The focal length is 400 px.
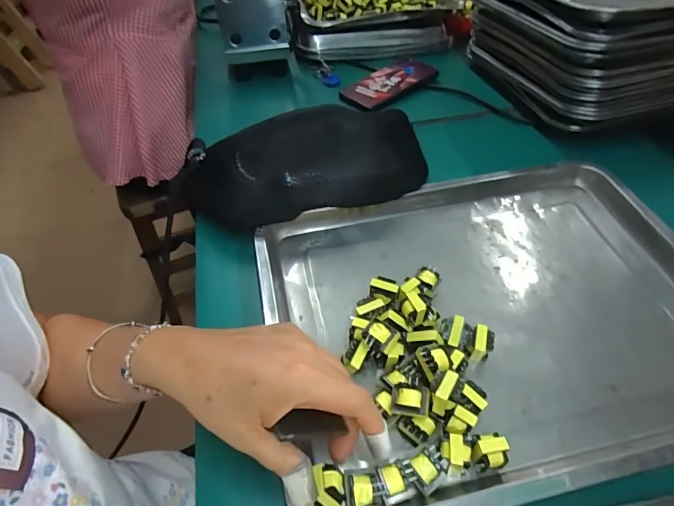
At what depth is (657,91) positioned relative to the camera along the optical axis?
0.478 meters

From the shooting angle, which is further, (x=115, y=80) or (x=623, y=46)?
(x=115, y=80)

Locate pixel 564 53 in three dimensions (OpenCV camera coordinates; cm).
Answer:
(27.0, -23.6, 47.8)

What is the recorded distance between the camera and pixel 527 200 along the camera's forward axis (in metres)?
0.444

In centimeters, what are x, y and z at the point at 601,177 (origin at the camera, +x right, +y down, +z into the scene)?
(29.3, -8.4, 44.7)

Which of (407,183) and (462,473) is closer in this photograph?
(462,473)

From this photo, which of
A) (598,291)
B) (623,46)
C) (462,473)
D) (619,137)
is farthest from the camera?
(619,137)

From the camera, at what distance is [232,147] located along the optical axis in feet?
1.366

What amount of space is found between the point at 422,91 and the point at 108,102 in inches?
22.04

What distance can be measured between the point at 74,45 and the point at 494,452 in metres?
0.864

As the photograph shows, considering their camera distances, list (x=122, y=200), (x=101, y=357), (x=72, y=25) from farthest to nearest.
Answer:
(x=122, y=200) → (x=72, y=25) → (x=101, y=357)

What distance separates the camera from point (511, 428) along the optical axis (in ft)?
0.950

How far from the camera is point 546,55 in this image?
1.684ft

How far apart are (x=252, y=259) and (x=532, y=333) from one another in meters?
0.272

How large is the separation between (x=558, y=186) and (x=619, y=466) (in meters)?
0.297

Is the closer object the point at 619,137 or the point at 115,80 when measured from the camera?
the point at 619,137

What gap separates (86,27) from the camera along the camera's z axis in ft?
2.201

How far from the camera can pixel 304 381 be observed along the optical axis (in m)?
0.227

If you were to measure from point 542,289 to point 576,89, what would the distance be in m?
0.277

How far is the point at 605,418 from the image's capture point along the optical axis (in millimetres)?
295

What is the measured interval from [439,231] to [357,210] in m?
0.088

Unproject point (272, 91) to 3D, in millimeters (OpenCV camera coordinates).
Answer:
(-114, -283, 699)

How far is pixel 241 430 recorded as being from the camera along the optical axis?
22.7 cm
